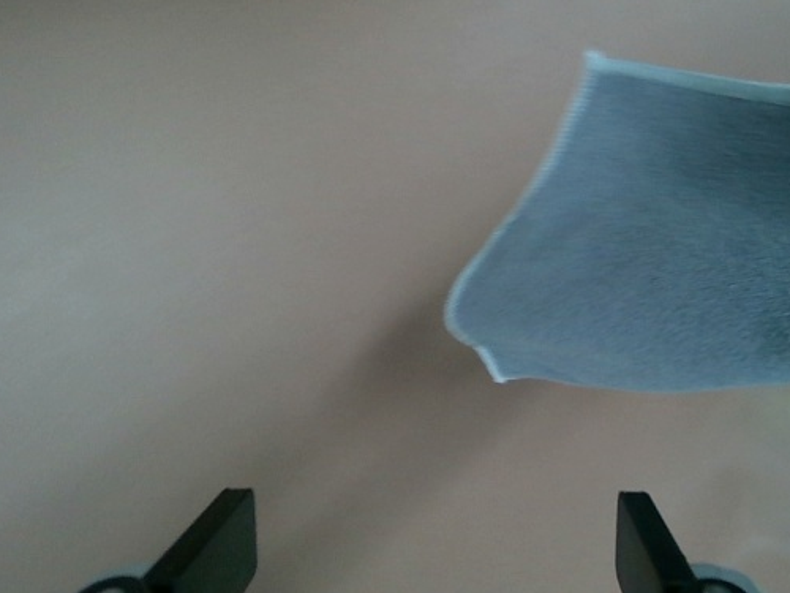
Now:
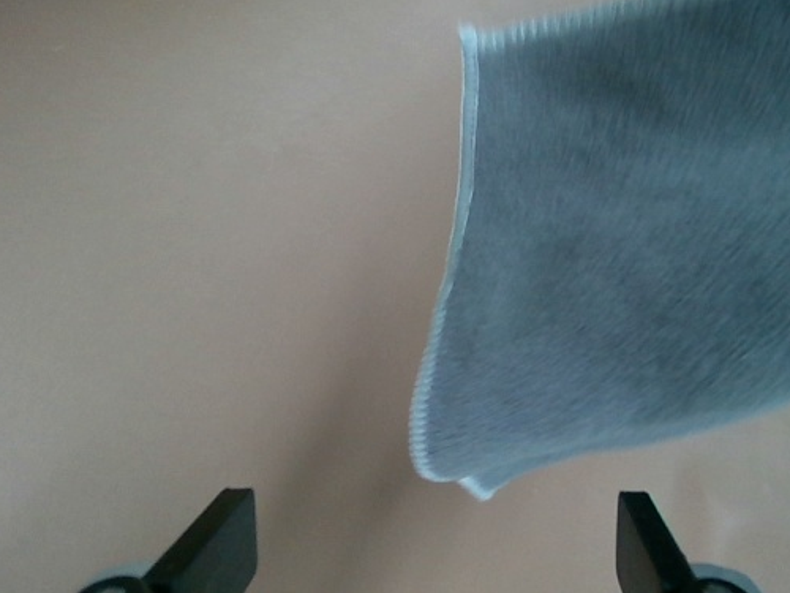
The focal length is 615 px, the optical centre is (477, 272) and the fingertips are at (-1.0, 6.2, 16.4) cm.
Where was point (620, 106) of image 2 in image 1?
[674, 144]
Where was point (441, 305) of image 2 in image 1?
[499, 227]
